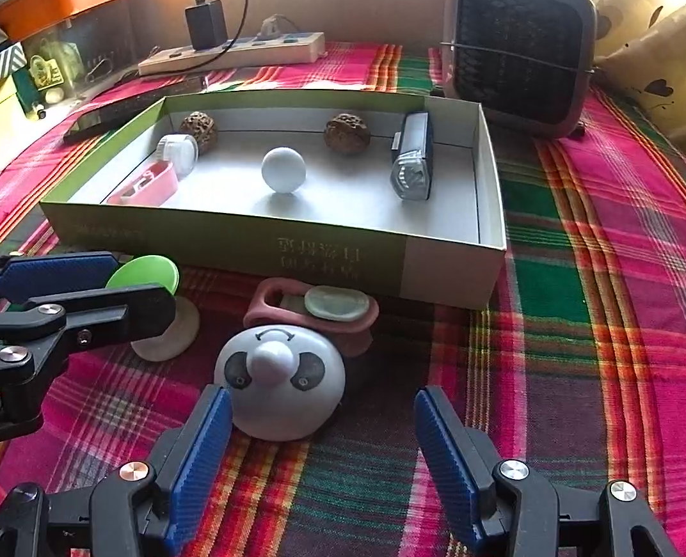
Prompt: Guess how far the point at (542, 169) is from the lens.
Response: About 243 millimetres.

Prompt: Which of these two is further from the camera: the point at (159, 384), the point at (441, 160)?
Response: The point at (441, 160).

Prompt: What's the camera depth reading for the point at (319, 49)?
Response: About 432 millimetres.

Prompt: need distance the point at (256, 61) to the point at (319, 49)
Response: About 79 millimetres.

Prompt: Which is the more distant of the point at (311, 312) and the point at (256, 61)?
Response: The point at (256, 61).

